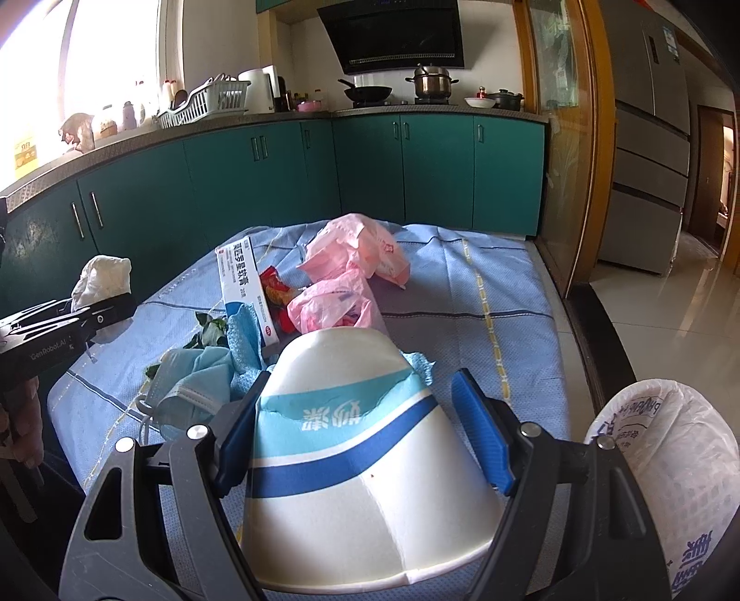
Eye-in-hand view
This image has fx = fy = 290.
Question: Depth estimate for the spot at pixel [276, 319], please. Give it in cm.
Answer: 27.7 cm

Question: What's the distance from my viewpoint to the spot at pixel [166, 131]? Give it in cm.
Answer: 55.5 cm

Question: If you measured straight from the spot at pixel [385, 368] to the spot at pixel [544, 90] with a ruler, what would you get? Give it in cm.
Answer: 195.3 cm

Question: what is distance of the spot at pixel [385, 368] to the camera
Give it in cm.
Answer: 9.4 cm

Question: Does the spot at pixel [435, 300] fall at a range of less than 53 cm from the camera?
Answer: Yes

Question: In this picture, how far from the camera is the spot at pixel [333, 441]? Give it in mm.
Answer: 80 mm

